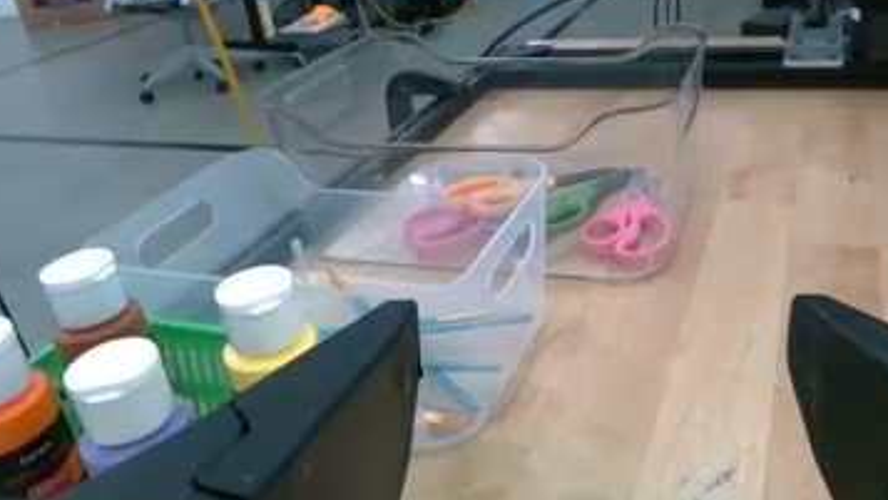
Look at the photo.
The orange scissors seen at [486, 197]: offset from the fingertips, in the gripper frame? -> 3.6 centimeters to the left, 13.5 centimeters down and 39.7 centimeters forward
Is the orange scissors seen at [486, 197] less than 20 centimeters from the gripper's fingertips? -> no
